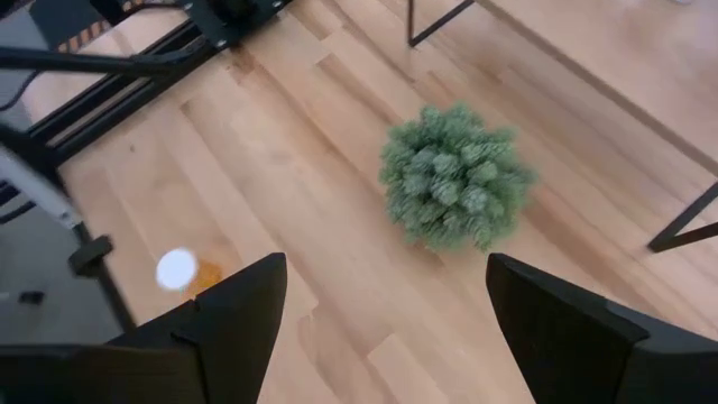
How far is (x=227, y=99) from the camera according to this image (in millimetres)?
546

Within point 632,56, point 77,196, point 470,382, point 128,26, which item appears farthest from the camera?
point 128,26

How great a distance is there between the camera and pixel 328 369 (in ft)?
1.33

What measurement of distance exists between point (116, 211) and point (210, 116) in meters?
0.19

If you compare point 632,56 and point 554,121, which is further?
point 554,121

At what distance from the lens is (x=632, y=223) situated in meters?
0.41

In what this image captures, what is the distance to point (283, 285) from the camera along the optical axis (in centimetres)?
10.3

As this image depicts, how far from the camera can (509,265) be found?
0.10 meters

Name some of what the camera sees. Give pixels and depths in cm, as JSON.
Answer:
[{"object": "plant", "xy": [456, 177], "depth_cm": 33.3}]

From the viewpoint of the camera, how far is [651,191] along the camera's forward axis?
42.5cm

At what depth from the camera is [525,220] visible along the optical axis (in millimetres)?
432

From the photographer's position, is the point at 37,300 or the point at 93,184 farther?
the point at 37,300

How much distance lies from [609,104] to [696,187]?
0.448ft

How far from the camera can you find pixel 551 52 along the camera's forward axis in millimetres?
342

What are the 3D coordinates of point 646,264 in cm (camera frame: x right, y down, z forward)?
(32.2, 6.6, 39.9)

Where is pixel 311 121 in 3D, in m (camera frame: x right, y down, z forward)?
(-0.062, -0.116, 0.514)

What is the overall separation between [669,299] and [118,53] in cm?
83.9

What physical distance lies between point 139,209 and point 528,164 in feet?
1.71
